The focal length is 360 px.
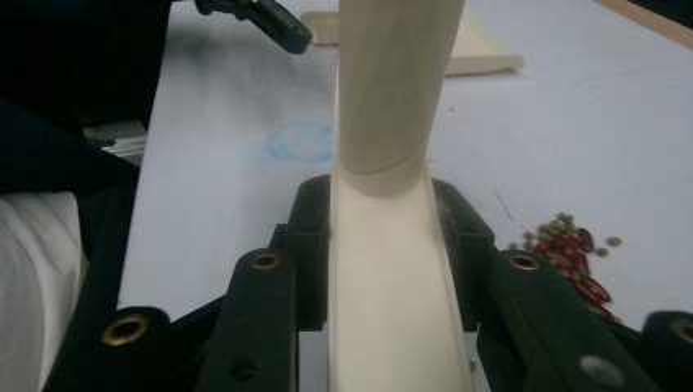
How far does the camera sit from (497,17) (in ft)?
1.290

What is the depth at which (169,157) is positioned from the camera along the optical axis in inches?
9.14

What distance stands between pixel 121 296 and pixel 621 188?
11.18 inches

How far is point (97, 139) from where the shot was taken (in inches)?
48.52

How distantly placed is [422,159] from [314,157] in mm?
142

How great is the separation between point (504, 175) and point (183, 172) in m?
0.201

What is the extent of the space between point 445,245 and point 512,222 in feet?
0.436

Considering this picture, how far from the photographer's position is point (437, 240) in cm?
8.4

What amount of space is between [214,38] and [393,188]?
33.3 cm

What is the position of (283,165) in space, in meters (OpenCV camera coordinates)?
(-0.040, -0.019, 0.228)

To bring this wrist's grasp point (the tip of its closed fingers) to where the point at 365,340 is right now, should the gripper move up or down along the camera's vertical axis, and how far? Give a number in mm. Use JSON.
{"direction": "down", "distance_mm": 22}

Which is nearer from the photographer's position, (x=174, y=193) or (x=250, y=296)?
(x=250, y=296)

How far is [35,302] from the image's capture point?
18.1 cm

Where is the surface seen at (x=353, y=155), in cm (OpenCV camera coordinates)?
(0.2, -1.0, 9.4)

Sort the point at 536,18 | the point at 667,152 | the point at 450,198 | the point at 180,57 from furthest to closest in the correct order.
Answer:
the point at 536,18 → the point at 180,57 → the point at 667,152 → the point at 450,198

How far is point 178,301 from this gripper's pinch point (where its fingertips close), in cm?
11.0

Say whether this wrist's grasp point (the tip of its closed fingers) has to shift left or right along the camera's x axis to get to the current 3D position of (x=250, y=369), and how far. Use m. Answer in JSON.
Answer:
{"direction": "left", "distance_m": 0.022}

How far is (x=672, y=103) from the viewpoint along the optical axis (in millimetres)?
280

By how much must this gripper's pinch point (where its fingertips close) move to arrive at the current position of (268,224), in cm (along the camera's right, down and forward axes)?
(-5.1, 0.9, 8.3)

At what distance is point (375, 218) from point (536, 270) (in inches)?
1.48

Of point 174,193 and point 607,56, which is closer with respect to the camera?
point 174,193

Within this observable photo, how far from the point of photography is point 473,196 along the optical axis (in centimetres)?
21.1

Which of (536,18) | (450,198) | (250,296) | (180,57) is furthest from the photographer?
(536,18)

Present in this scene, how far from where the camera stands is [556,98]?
0.931ft

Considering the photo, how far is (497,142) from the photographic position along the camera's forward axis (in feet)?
0.803

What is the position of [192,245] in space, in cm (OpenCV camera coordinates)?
(-8.1, 2.6, 18.5)

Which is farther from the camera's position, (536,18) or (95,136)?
(95,136)
